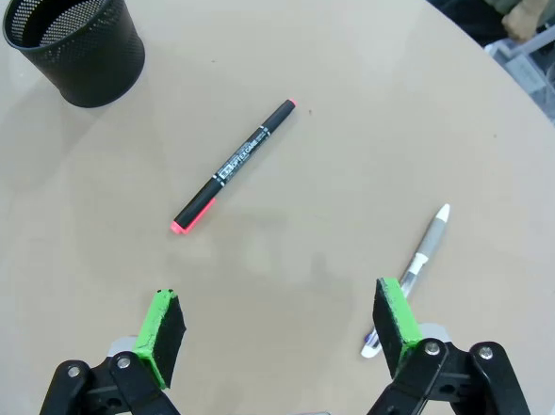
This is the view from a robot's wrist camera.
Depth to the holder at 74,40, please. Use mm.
Roughly 155 mm.
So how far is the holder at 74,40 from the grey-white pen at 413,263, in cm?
That's roughly 28.3 cm.
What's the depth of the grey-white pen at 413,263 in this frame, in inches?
The depth is 10.1 in.
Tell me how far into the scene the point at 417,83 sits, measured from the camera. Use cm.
Somewhere near 28.4 cm.
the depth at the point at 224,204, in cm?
It's about 24.6 cm away.
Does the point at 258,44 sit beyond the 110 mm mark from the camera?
Yes.
